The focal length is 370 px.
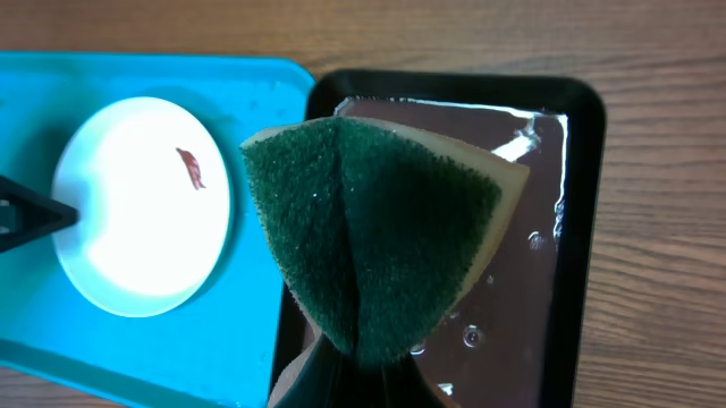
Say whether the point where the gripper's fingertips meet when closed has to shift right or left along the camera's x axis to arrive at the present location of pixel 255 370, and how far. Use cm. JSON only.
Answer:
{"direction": "left", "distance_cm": 8.5}

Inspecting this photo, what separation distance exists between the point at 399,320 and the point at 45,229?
371mm

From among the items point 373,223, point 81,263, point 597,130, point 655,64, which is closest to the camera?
point 373,223

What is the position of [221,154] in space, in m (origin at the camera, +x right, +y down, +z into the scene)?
(-0.118, -0.041, 0.315)

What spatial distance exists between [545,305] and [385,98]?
187 mm

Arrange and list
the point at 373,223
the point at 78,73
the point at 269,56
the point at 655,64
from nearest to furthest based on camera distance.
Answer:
the point at 373,223, the point at 655,64, the point at 269,56, the point at 78,73

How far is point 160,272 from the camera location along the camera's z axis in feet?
1.057

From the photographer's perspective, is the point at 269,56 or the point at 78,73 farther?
the point at 78,73

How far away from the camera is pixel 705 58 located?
0.235m

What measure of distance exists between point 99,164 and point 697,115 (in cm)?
47.8

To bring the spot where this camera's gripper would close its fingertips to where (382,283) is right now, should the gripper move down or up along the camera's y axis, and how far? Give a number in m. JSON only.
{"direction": "up", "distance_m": 0.020}

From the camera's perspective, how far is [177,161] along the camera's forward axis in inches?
12.74

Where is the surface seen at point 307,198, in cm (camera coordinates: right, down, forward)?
(-1.0, -0.1, 7.1)

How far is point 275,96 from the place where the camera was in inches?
12.09

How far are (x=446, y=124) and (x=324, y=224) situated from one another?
22.1 centimetres

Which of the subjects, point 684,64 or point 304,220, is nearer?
point 304,220

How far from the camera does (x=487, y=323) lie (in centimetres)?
25.6

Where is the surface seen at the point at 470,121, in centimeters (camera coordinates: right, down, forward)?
(8.0, -5.8, 26.6)

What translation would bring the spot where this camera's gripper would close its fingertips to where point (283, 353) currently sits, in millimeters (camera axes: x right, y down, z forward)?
(-55, 74, 170)

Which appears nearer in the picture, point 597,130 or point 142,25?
point 597,130

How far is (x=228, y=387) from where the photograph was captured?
305 millimetres

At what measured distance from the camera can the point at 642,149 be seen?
9.50 inches

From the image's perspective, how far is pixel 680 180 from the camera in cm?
23.5

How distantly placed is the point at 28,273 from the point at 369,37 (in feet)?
1.326

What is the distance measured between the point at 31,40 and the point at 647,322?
606mm

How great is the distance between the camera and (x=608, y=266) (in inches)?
9.57

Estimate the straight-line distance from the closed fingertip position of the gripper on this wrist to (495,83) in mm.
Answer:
202
